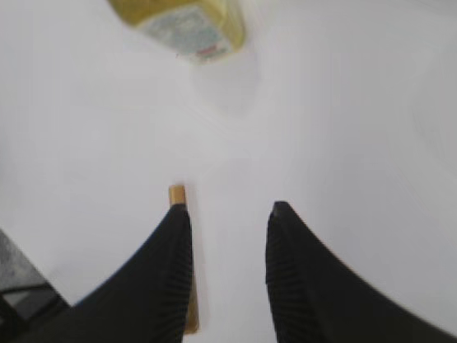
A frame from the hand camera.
Q1. Looking down the gripper's axis, how far ahead of the tips is the glue stick seen at (178,194)?
A1. 199 millimetres

Q2. How far to the left or right of where the gripper is pointing is the glue stick seen at (178,194)?
A2. left: 38 millimetres

